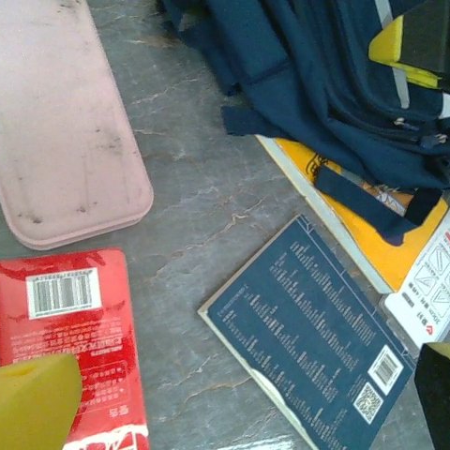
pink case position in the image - (51, 123)
